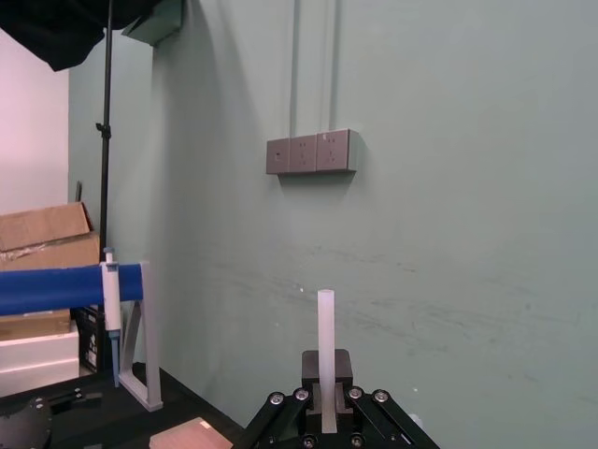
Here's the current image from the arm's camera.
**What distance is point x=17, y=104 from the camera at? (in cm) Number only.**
225

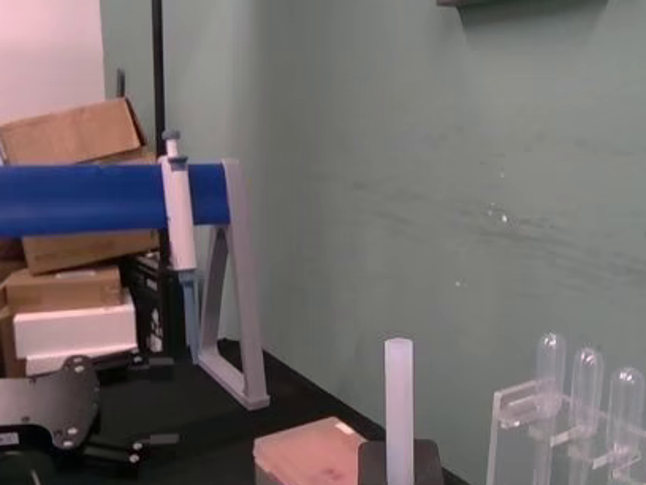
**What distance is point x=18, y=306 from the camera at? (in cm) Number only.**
175

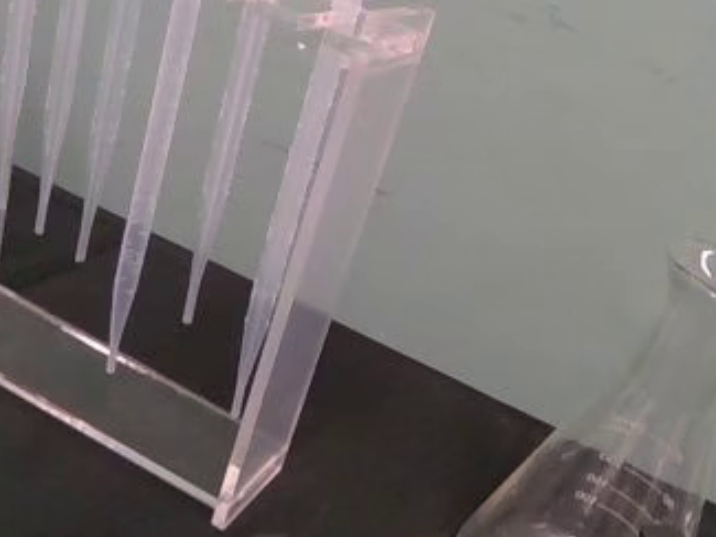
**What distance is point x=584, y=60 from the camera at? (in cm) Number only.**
62

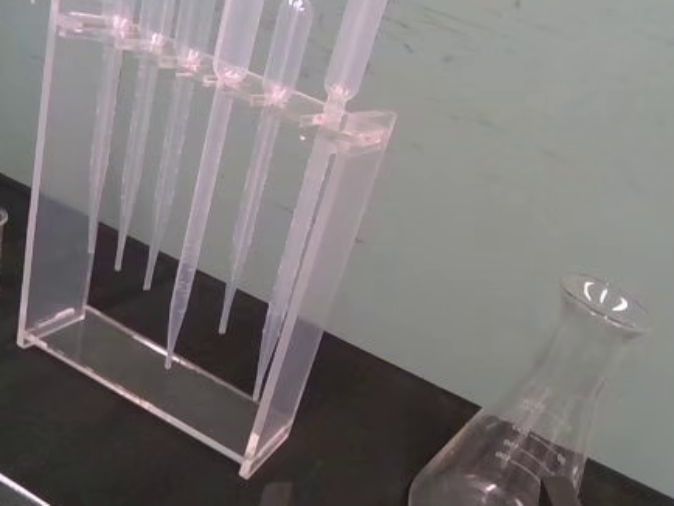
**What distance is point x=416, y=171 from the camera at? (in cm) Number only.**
67

